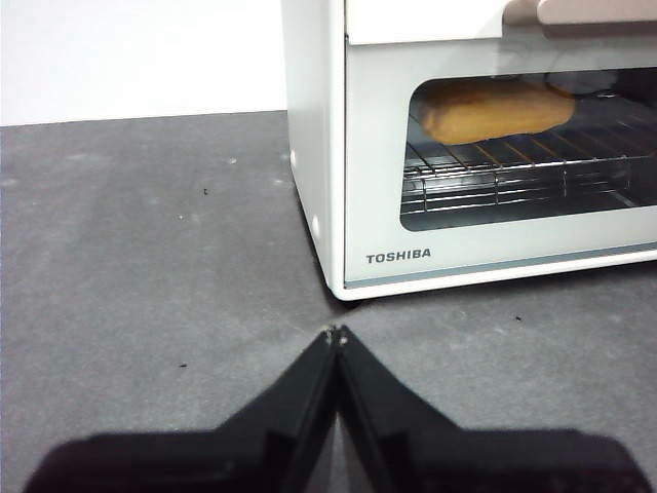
Tell me: pixel column 624, row 296 or pixel column 359, row 188, which is nearer the camera?
Answer: Pixel column 359, row 188.
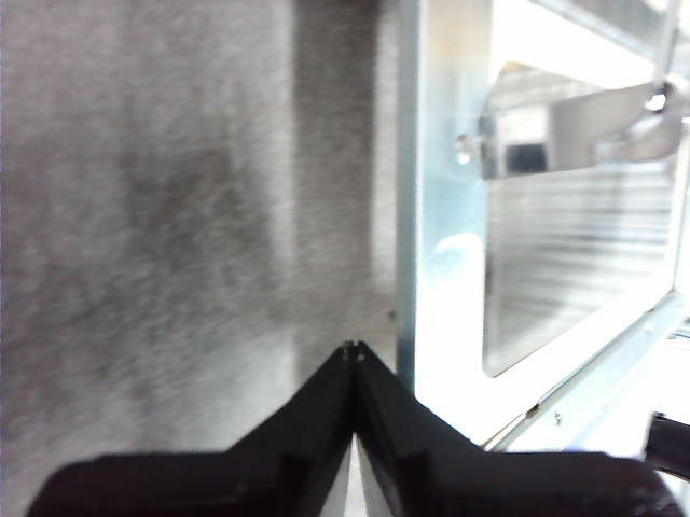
Tell me: pixel column 140, row 493 or pixel column 205, row 193, which is nearer the camera?
Answer: Pixel column 140, row 493.
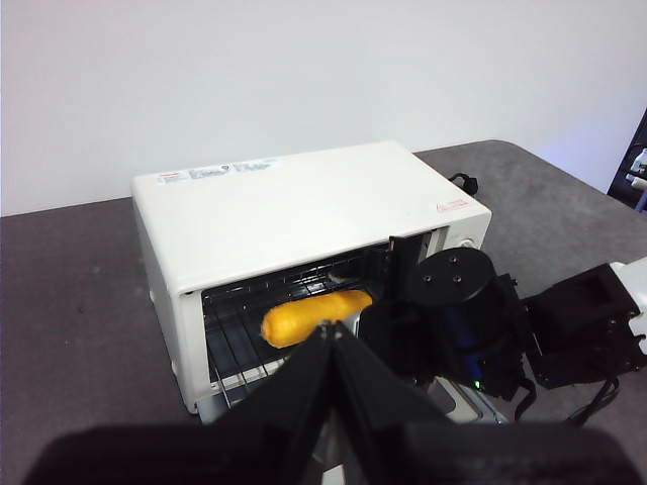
Tell me: pixel column 610, row 431 or pixel column 132, row 317, which is nearer the camera?
Answer: Pixel column 610, row 431.
